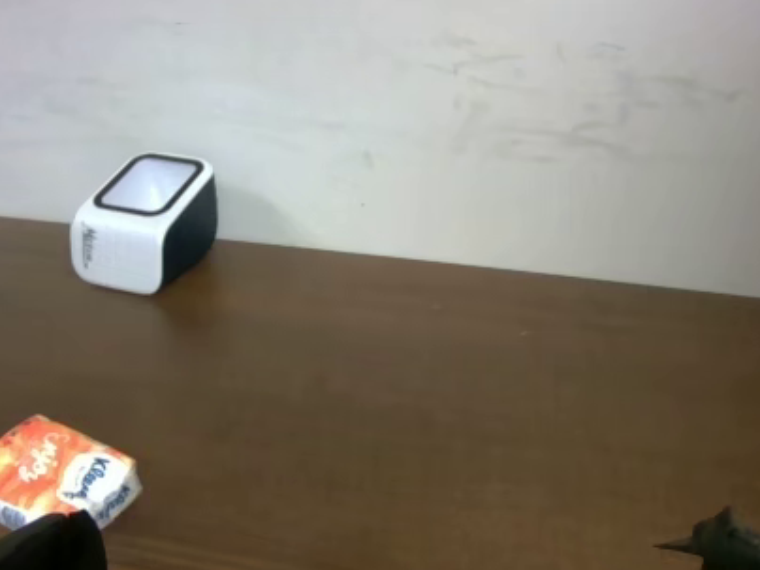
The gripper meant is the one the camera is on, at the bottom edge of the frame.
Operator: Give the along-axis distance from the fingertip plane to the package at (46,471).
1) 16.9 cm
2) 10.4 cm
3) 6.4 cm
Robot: 1
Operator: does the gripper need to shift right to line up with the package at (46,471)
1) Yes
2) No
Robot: 2
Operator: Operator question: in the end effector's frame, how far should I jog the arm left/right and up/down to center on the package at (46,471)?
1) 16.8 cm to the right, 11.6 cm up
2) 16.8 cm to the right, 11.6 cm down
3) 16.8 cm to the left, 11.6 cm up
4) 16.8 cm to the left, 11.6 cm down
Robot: 4
